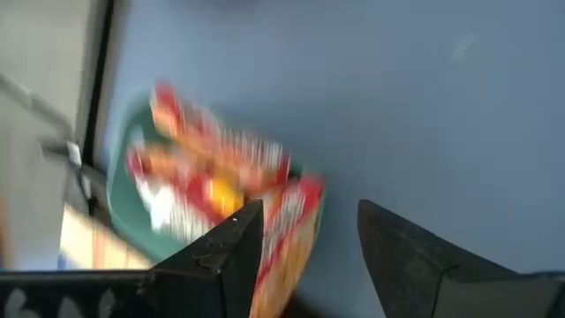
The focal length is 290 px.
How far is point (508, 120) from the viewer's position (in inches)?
8.61

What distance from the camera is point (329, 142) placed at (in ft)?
0.899

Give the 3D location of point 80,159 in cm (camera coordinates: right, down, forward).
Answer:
(-27.7, -0.3, 38.4)

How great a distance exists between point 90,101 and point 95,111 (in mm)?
15

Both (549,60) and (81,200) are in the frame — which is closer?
(549,60)

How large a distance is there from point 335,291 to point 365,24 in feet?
0.861

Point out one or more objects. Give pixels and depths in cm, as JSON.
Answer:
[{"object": "green bin", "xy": [133, 222], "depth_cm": 28.5}]

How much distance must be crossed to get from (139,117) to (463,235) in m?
0.305

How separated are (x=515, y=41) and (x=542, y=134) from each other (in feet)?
0.236

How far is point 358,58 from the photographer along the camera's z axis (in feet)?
0.821

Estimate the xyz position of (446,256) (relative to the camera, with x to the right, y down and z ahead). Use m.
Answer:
(0.036, 0.021, 0.064)

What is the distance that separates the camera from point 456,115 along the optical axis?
231 millimetres

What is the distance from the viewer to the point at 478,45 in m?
0.217

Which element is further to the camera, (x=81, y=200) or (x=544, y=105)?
(x=81, y=200)

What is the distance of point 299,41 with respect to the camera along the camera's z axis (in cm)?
26.6

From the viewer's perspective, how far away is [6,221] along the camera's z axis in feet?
1.742

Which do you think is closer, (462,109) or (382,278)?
(382,278)

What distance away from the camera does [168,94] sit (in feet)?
0.753
